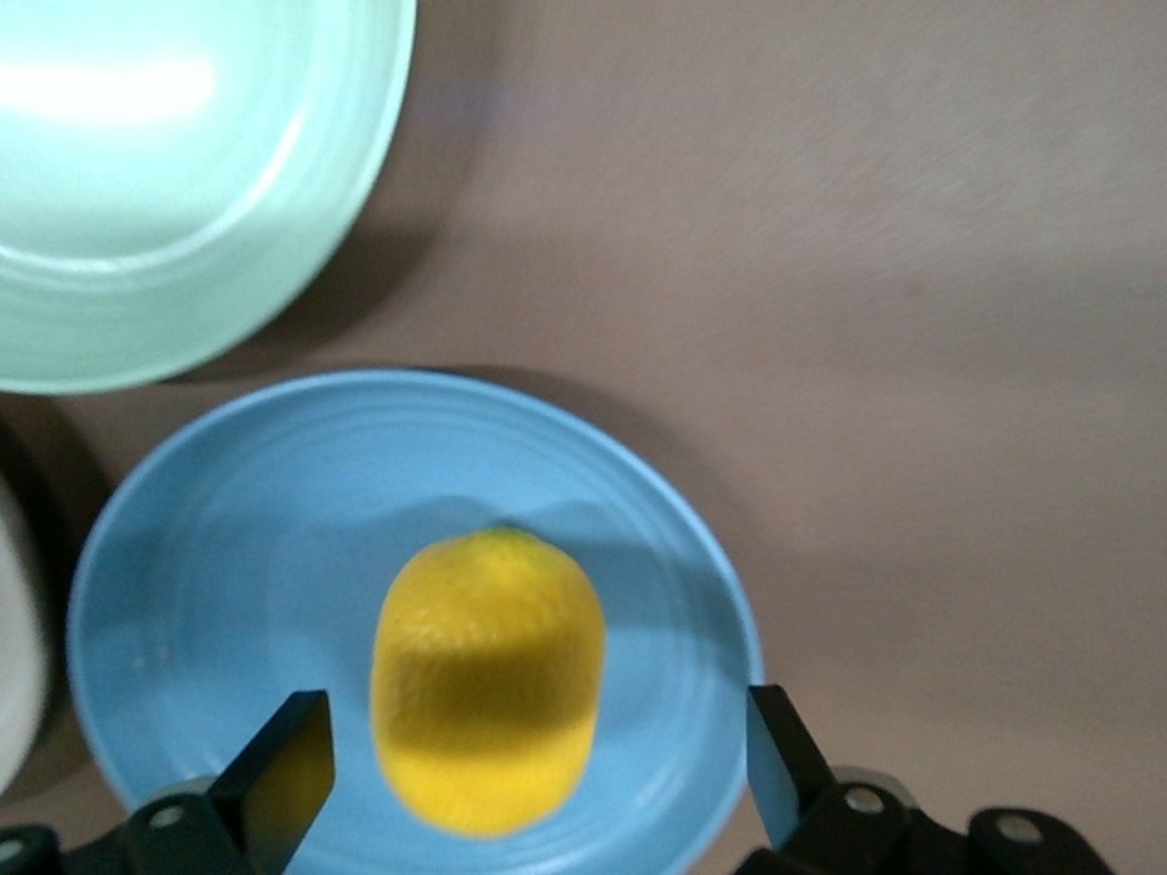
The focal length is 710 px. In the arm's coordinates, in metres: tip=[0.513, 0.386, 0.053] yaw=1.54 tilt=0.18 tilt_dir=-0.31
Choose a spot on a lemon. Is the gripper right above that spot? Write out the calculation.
Lemon: pixel (487, 651)
Spot straight below the gripper: (544, 680)
Error right in the image ≈ -0.012 m
Error up in the image ≈ 0.010 m
Image right, in the arm's axes = (cos(yaw), sin(yaw)) = (cos(1.54), sin(1.54)) = (0.031, 1.000)
Image up, in the arm's axes = (-sin(yaw), cos(yaw)) = (-1.000, 0.031)
Move = error right * image right + error up * image up = -0.012 * (0.031, 1.000) + 0.010 * (-1.000, 0.031) = (-0.010, -0.012) m
New position = tip + move = (0.513, 0.386) + (-0.010, -0.012) = (0.503, 0.374) m
Length of the move = sqrt((-0.010)^2 + (-0.012)^2) = 0.016 m
Lined up (within 0.02 m)? 0.016 < 0.02, so yes
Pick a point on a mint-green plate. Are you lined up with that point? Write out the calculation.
Mint-green plate: pixel (192, 144)
Spot straight below the gripper: (544, 680)
Error right in the image ≈ -0.089 m
Error up in the image ≈ 0.126 m
Image right, in the arm's axes = (cos(yaw), sin(yaw)) = (cos(1.54), sin(1.54)) = (0.031, 1.000)
Image up, in the arm's axes = (-sin(yaw), cos(yaw)) = (-1.000, 0.031)
Move = error right * image right + error up * image up = -0.089 * (0.031, 1.000) + 0.126 * (-1.000, 0.031) = (-0.129, -0.085) m
New position = tip + move = (0.513, 0.386) + (-0.129, -0.085) = (0.384, 0.301) m
Length of the move = sqrt((-0.129)^2 + (-0.085)^2) = 0.154 m
Lined up (within 0.02 m)? 0.154 >= 0.02, so no
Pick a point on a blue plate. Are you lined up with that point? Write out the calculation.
Blue plate: pixel (245, 555)
Spot straight below the gripper: (544, 680)
Error right in the image ≈ -0.090 m
Error up in the image ≈ 0.016 m
Image right, in the arm's axes = (cos(yaw), sin(yaw)) = (cos(1.54), sin(1.54)) = (0.031, 1.000)
Image up, in the arm's axes = (-sin(yaw), cos(yaw)) = (-1.000, 0.031)
Move = error right * image right + error up * image up = -0.090 * (0.031, 1.000) + 0.016 * (-1.000, 0.031) = (-0.019, -0.090) m
New position = tip + move = (0.513, 0.386) + (-0.019, -0.090) = (0.494, 0.296) m
Length of the move = sqrt((-0.019)^2 + (-0.090)^2) = 0.092 m
Lined up (within 0.02 m)? 0.092 >= 0.02, so no
